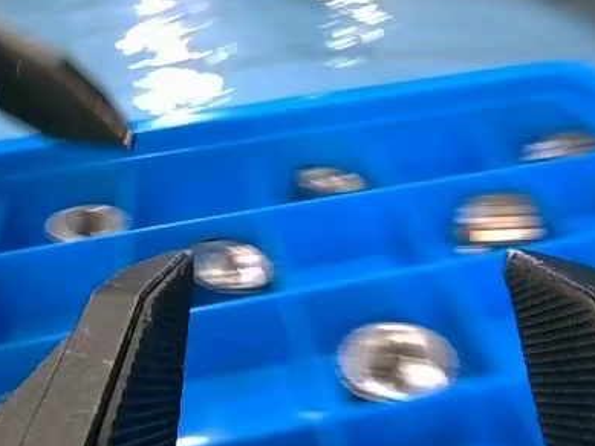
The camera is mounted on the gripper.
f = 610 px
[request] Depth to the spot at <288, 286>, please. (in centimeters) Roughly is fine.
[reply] 23
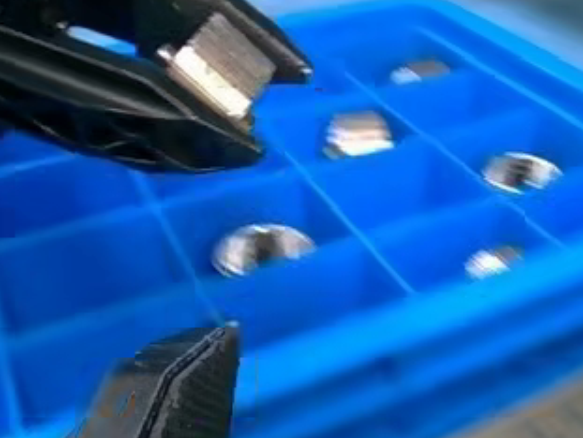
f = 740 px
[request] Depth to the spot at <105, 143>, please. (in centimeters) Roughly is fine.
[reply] 18
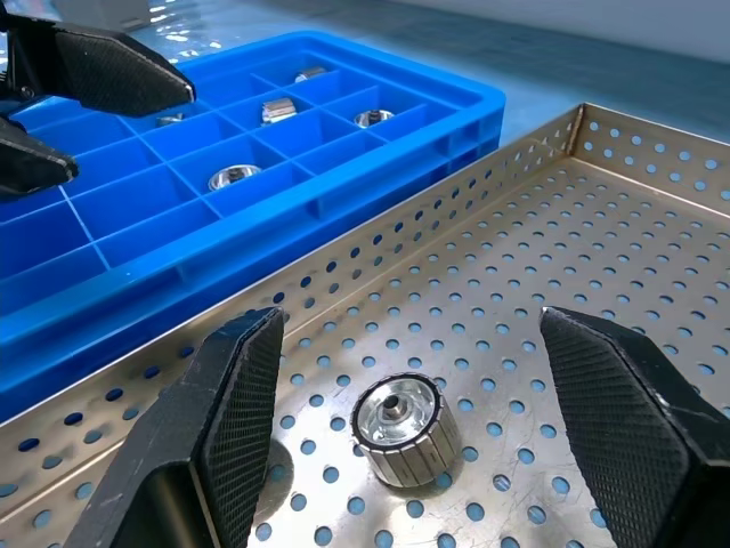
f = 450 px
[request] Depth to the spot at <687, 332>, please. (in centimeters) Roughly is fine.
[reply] 21
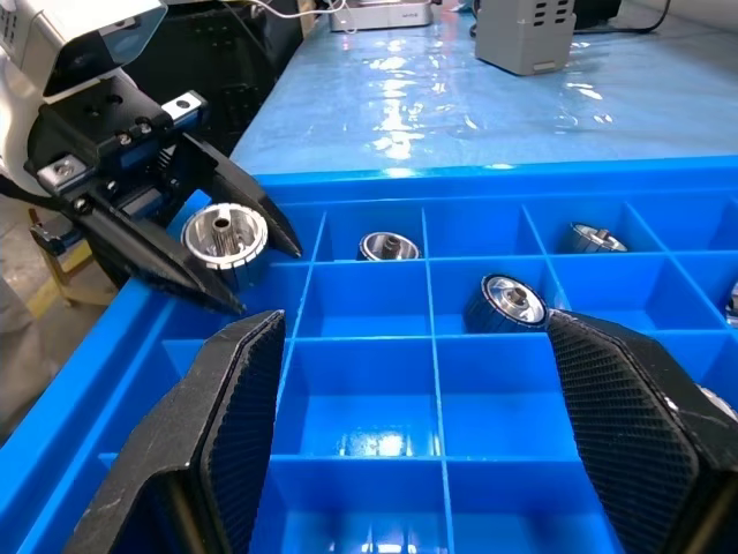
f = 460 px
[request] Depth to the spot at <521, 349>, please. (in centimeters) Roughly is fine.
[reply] 17
